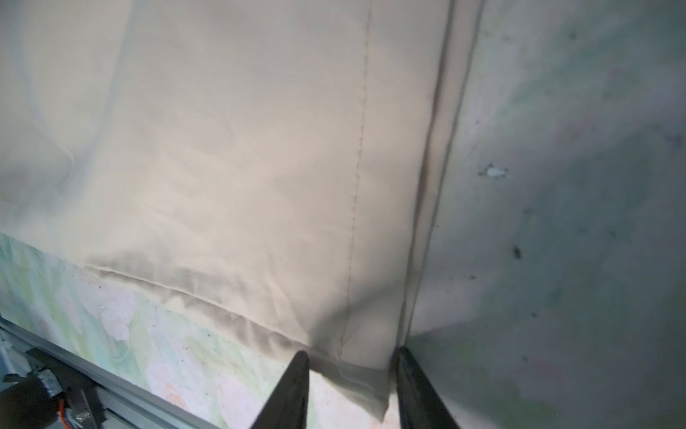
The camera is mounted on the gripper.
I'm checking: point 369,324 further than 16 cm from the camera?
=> No.
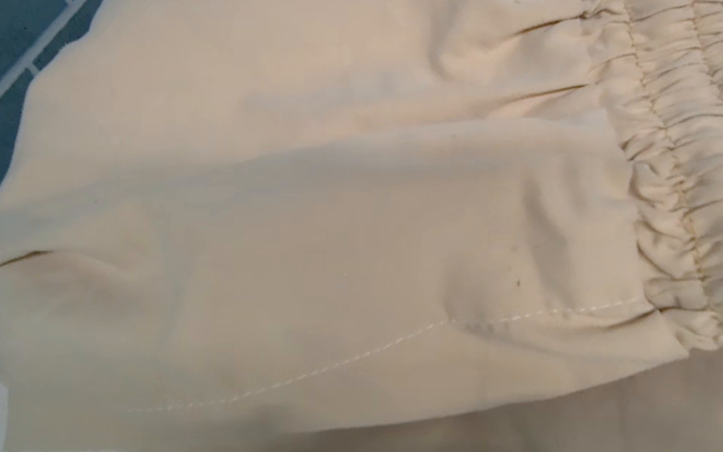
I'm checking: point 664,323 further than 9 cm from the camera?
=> Yes.
